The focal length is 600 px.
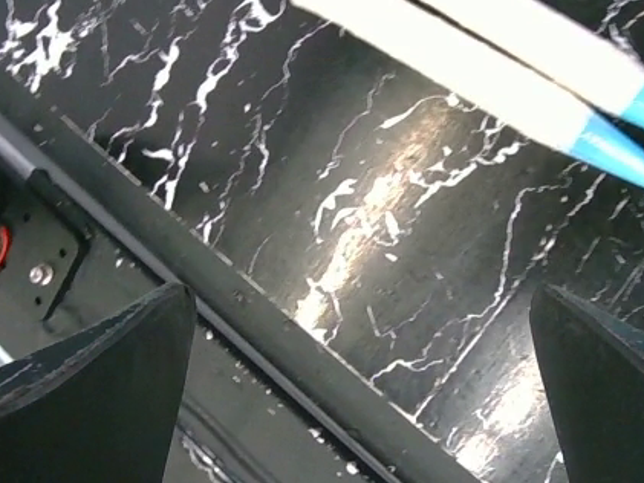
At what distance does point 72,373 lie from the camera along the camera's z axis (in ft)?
0.308

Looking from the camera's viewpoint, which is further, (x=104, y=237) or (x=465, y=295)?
(x=104, y=237)

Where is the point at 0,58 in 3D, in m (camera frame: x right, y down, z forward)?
(-0.226, -0.129, 0.433)

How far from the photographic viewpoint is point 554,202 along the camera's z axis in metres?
0.277

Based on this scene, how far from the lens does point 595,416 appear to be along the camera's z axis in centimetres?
10.5

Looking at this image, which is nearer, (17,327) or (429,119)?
(429,119)

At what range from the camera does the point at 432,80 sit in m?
0.298

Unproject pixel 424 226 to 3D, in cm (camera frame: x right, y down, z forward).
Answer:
(5.3, -0.7, 30.5)

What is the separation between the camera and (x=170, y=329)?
0.136 meters

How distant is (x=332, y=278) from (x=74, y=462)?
9.47 inches

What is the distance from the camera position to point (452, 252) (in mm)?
300

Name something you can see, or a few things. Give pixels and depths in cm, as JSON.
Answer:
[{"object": "table", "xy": [361, 431], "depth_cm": 33.4}, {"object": "handles", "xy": [496, 8], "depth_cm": 26.2}]

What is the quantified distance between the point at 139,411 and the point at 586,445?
0.085m

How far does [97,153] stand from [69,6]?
0.099m

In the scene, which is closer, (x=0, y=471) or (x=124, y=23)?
(x=0, y=471)

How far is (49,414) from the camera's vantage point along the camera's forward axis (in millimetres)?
87

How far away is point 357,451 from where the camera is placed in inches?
13.14

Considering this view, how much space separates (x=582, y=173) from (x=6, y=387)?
0.252m
